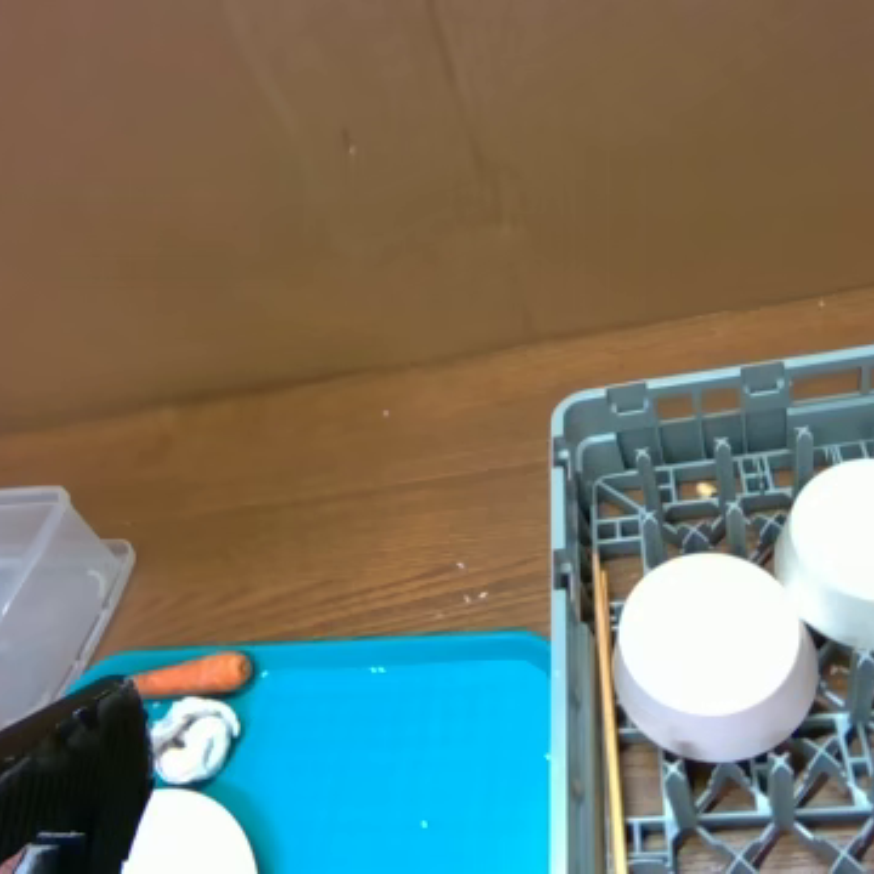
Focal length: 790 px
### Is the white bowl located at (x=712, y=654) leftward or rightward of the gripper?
Right.

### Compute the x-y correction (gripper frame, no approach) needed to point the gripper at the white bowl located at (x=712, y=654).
Right: 0.102 metres and down: 0.212 metres.

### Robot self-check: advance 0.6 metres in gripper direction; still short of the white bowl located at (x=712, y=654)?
Nope.

